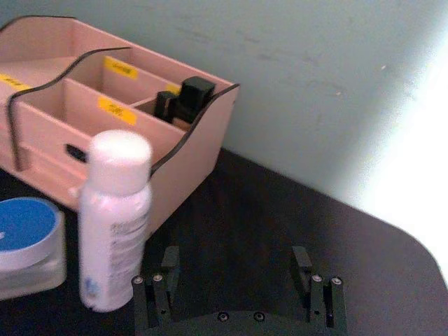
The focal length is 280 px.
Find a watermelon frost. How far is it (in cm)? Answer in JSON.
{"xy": [28, 241], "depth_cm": 19.1}
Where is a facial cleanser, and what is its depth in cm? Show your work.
Position in the image: (113, 218)
Edge pixels: (77, 219), (148, 222)
Apparent size = sqrt((148 - 77)^2 + (222 - 219)^2) = 71 px
True size ≈ 4.5 cm
Distance from the camera = focal length * true size / apparent size = 280 * 4.5 / 71 = 17.7 cm
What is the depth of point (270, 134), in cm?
46.5
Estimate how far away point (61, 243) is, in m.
0.217
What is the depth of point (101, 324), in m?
0.211
